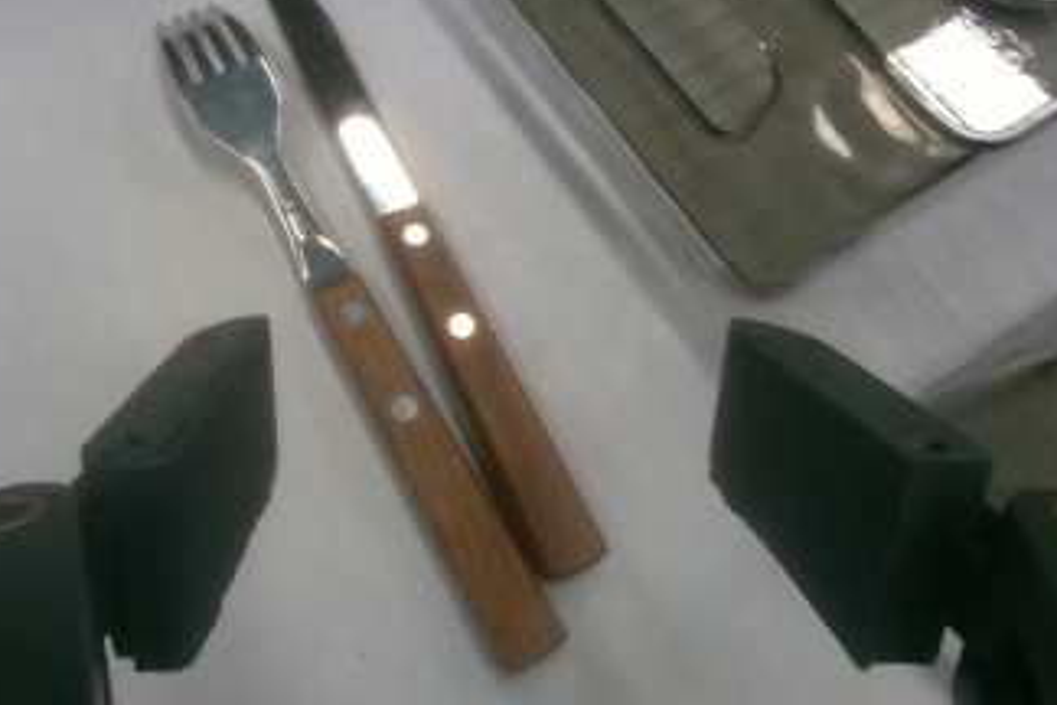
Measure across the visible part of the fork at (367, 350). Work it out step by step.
Real size ≈ 19.3 cm
Edge pixels: (190, 13), (530, 660)
Size in the image = sqrt((530 - 190)^2 + (660 - 13)^2) = 731 px
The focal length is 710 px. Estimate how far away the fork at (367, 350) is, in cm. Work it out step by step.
Distance from the camera = focal length * real size / size in the image = 710 * 19.3 / 731 = 18.7 cm
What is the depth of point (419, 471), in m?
0.16
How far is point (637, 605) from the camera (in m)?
0.16
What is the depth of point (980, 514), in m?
0.07
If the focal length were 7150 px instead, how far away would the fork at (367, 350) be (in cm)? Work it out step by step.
Distance from the camera = focal length * real size / size in the image = 7150 * 19.3 / 731 = 188.8 cm
